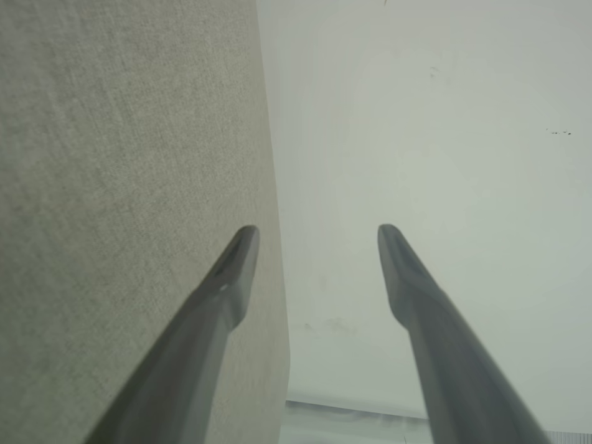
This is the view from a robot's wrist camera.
What's the camera's distance to the spot at <69, 177> in cm? Just the number.
Answer:
12.6
Estimate how far from the lens the spot at <529, 180> is. Report lengths in cm. Just the number.
Answer:
54.9
What's the camera depth reading for the spot at <455, 258> in cm? Just the number.
Answer:
67.5
Distance between the spot at <127, 271> and the spot at <455, 258> please
Report lengths in cm. Just the number.
Answer:
68.9
